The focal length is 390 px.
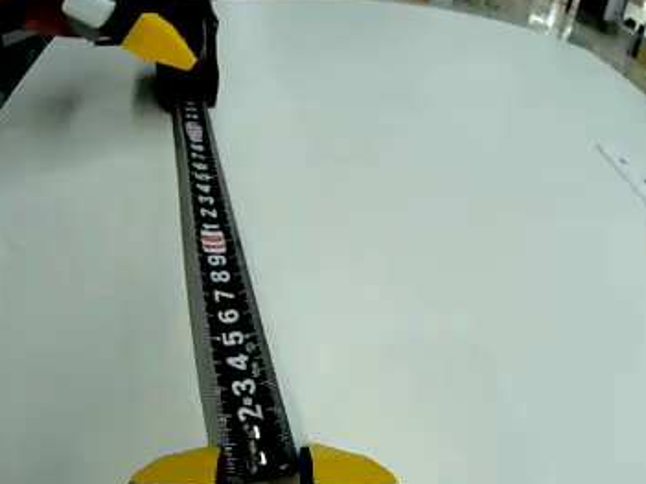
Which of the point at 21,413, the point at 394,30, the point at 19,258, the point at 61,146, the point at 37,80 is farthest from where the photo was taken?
the point at 394,30

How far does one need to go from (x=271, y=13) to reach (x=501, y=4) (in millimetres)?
4754

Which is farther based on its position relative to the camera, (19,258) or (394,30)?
(394,30)

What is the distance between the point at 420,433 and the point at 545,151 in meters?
0.251

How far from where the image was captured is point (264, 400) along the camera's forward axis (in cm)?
12.8

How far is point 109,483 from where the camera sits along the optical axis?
10.1 cm

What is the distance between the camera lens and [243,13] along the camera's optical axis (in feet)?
1.534

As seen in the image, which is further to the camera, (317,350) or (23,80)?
(23,80)

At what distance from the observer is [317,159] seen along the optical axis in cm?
23.8

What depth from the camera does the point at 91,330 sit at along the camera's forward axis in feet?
0.449

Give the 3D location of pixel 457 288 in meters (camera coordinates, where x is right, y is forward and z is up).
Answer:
(0.063, 0.173, -0.021)

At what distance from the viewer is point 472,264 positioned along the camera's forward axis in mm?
184

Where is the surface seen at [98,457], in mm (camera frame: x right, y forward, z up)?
(-77, 106, -77)

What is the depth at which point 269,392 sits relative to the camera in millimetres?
131

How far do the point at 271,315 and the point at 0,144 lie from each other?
0.896 ft

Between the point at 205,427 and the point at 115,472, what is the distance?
0.123ft

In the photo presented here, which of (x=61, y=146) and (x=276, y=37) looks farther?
(x=276, y=37)

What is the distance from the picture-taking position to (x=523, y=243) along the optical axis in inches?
7.80

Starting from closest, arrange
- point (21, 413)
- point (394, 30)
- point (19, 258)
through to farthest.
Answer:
point (21, 413)
point (19, 258)
point (394, 30)

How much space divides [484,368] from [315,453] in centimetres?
8.8

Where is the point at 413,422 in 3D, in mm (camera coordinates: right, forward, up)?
(35, 132, -66)

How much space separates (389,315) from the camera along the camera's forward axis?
16.1 cm

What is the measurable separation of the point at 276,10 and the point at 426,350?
51.4 cm
